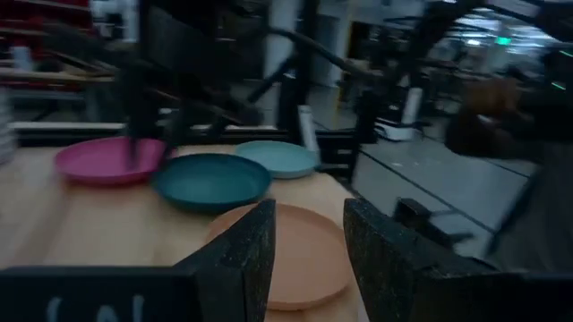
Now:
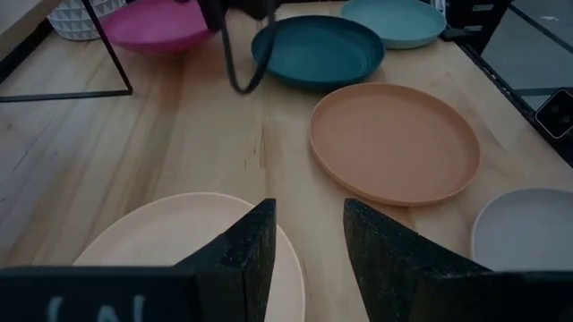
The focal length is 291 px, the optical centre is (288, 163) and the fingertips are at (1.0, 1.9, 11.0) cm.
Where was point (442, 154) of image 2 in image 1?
[328, 258]
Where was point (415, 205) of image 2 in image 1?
[310, 306]
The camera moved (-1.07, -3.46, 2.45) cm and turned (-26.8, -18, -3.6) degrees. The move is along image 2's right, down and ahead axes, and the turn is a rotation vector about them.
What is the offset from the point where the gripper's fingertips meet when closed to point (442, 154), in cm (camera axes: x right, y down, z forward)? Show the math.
In image 1: (328, 258)
Lens distortion: small
With the camera's turn undone = (328, 258) rotated by (26.8, 18, 3.6) degrees = (424, 125)
Shift in y = 125 - 154 = -29 px
Pixels from centre = 125 - 163 = -38 px
Depth = (focal length · move down - pixels from centre · move ahead) / shift = (291 · (-3.46) - (-38) · 2.45) / (-29) = (-1006.86 - (-93.1)) / (-29) = -913.76 / (-29) = 31.5 cm
Right of the camera ≈ 16.8 cm
Down from the camera ≈ -1.0 cm
From the fingertips = (right, down, depth) - fingertips = (16.8, -1.0, 31.5) - (1.0, 1.9, 11.0) = (15.8, -2.9, 20.5) cm
Between the fingers? no
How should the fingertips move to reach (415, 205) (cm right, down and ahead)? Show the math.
In image 1: (310, 306)
Lens distortion: small
With the camera's turn undone = (310, 306) rotated by (26.8, 18, 3.6) degrees = (396, 167)
Shift in y = 167 - 205 = -38 px
Pixels from centre = 167 - 163 = 4 px
Depth = (focal length · move down - pixels from centre · move ahead) / shift = (291 · (-3.46) - 4 · 2.45) / (-38) = (-1006.86 - 9.8) / (-38) = -1016.66 / (-38) = 26.8 cm
Right of the camera = (x - centre x) · depth / focal length = (415 - 288) · 26.8 / 291 = 11.7 cm
Down from the camera = (y - centre y) · depth / focal length = (205 - 163) · 26.8 / 291 = 3.9 cm
From the fingertips = (right, down, depth) - fingertips = (11.7, 3.9, 26.8) - (1.0, 1.9, 11.0) = (10.7, 2.0, 15.8) cm
Between the fingers? no
